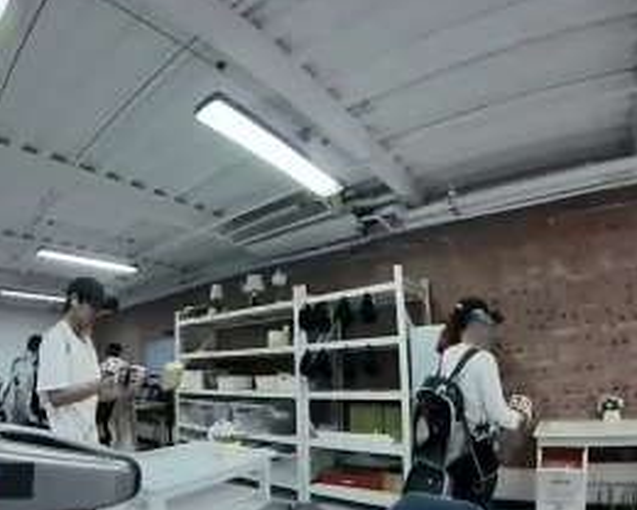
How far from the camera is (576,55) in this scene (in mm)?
1883

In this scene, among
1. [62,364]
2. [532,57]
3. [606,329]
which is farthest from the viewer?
[606,329]

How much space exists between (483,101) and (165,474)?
9.429 ft

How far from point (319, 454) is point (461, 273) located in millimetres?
2142

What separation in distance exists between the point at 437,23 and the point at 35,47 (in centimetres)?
211.4

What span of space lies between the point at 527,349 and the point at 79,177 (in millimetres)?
3949

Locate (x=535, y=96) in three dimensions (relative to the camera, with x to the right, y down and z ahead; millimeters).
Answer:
(1456, -1100, 2269)

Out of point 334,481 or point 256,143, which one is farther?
point 334,481

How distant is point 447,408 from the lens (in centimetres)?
148.9

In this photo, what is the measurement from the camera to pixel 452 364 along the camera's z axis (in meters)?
1.72

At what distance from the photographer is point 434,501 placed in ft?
3.10

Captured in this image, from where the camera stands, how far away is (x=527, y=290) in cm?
284.9

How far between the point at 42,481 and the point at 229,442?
69.28 inches

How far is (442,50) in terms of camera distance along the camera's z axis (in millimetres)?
1967

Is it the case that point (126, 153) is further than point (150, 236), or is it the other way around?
point (150, 236)

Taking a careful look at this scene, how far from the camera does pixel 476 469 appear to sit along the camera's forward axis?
141.0 cm

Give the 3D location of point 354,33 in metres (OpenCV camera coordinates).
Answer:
(0.196, -1.187, 1.861)

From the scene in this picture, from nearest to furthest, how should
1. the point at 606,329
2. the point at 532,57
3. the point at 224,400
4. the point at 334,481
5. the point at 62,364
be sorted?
the point at 62,364 → the point at 532,57 → the point at 606,329 → the point at 334,481 → the point at 224,400

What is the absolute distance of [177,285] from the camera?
5184mm

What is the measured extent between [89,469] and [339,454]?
357.0cm

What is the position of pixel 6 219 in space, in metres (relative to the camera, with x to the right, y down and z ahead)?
(-3.324, -0.500, 3.215)

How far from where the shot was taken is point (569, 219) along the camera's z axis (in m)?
2.79

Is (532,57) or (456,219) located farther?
(456,219)
